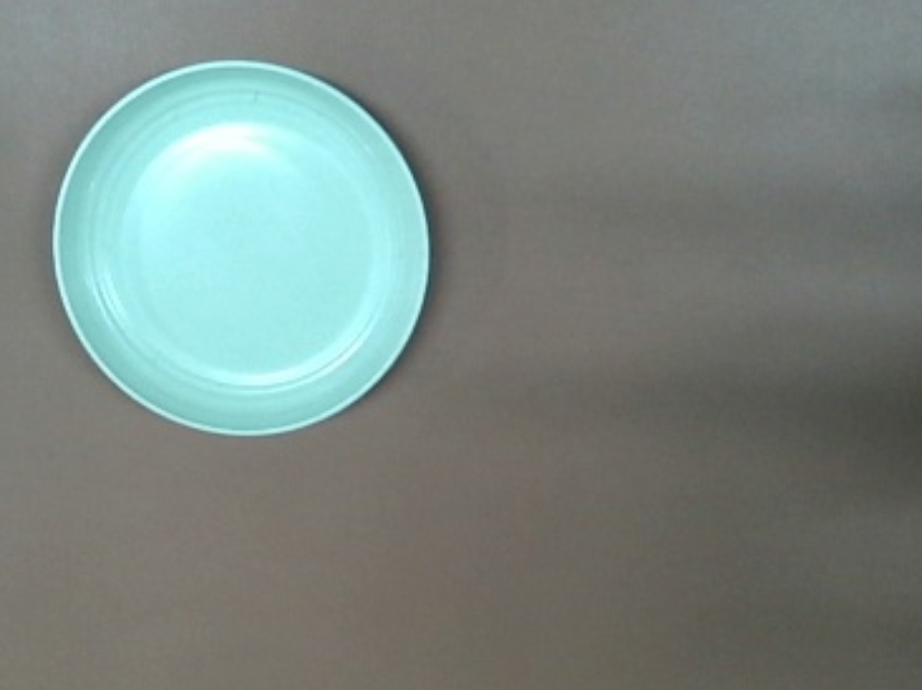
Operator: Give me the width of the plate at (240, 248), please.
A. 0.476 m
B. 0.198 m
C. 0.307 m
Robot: B
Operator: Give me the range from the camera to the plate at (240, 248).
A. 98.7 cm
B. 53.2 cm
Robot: B
